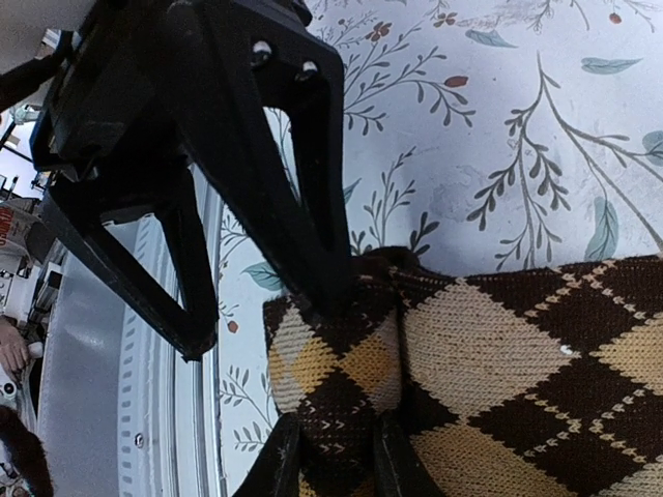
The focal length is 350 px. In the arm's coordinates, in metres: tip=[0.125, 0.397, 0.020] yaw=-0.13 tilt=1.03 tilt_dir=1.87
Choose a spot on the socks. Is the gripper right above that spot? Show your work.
Socks: at (342, 382)
Where the gripper would land: (337, 426)
Offset right in the picture: about 0.013 m
Offset up in the picture: about 0.012 m
Picture right, in the arm's axes = (cos(yaw), sin(yaw)) = (cos(-0.13), sin(-0.13)) = (0.992, -0.130)
Picture up, in the arm's axes = (-sin(yaw), cos(yaw)) = (0.130, 0.992)
Move = offset right * picture right + offset up * picture up = 0.013 * (0.992, -0.130) + 0.012 * (0.130, 0.992) = (0.014, 0.010) m
Goal = tip + move = (0.125, 0.397) + (0.014, 0.010) = (0.139, 0.407) m
Length of the move = sqrt(0.014^2 + 0.010^2) = 0.017 m
Lined up (within 0.02 m)? 0.017 < 0.02, so yes
